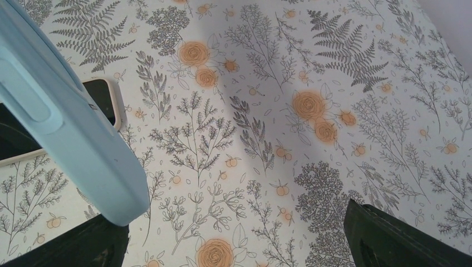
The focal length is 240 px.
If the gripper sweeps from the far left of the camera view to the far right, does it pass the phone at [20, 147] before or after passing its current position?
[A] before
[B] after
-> [A]
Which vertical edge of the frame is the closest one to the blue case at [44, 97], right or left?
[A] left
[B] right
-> [A]
